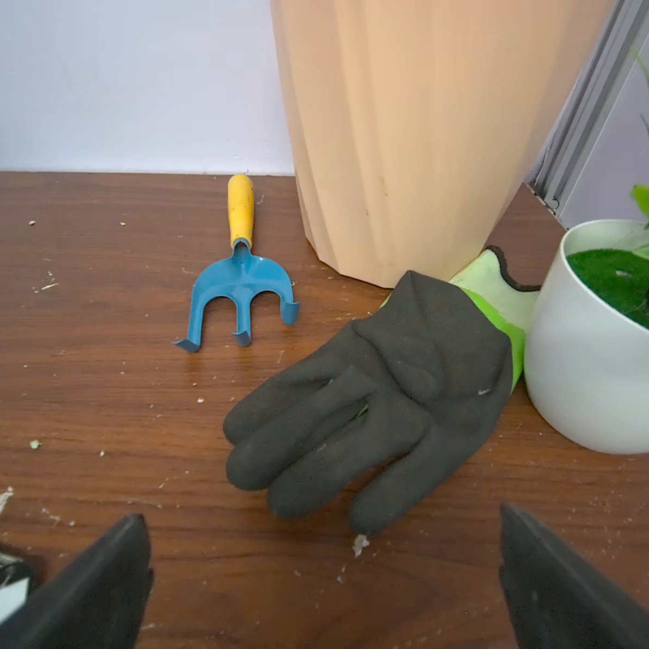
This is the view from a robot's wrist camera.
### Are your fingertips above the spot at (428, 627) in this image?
Yes.

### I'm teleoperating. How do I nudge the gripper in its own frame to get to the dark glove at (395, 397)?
Shift 4.9 centimetres to the right, 3.3 centimetres down and 9.7 centimetres forward.

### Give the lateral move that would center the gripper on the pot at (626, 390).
Estimate: 14.2 centimetres to the right.

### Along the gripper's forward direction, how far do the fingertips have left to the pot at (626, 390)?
Around 7.0 centimetres to go.

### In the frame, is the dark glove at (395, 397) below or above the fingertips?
The dark glove at (395, 397) appears above the fingertips in the frame.

